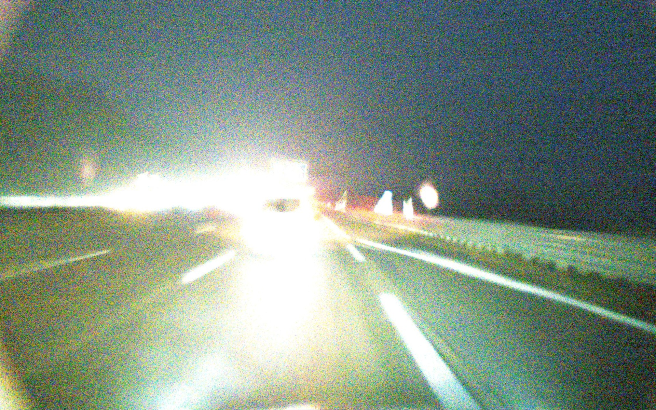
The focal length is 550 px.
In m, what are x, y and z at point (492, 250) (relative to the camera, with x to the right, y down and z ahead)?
(4.94, 1.44, 17.12)

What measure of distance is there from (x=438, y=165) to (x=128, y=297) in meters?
24.1

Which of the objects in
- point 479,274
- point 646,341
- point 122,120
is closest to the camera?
point 646,341

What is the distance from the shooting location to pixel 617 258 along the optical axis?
406 inches

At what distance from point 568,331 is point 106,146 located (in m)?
28.6

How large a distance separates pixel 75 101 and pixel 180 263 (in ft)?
65.8

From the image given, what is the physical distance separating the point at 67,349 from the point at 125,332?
83cm

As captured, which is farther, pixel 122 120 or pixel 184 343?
pixel 122 120

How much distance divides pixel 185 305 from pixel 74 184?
24948mm

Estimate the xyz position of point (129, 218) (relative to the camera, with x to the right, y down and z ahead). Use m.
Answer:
(-11.49, 0.90, 31.04)

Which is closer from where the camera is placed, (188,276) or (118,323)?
(118,323)

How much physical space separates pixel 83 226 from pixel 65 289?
1904 centimetres

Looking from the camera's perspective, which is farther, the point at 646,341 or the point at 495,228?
the point at 495,228

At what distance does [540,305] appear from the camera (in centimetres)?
880

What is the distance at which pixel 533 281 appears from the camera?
1097 centimetres

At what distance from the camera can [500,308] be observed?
851cm

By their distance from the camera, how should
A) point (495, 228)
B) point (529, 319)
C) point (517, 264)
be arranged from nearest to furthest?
point (529, 319) → point (517, 264) → point (495, 228)

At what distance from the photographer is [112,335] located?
632cm

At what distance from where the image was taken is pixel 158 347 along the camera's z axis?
19.2ft

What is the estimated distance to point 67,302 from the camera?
8.24m

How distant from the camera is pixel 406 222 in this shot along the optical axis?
31086mm

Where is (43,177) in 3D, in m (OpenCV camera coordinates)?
(-15.45, -1.22, 29.37)

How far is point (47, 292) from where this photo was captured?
8923 millimetres
